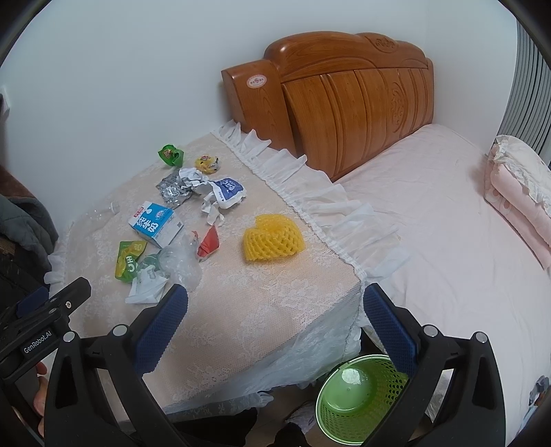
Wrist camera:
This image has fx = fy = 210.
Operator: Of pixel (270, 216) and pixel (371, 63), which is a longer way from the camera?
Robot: pixel (371, 63)
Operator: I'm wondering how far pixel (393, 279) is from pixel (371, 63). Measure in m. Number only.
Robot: 0.825
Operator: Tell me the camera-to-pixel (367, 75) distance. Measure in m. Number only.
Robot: 0.621
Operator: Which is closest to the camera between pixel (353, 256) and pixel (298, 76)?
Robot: pixel (353, 256)
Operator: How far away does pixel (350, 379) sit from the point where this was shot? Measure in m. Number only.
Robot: 0.566
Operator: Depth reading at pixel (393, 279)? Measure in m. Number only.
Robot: 0.557
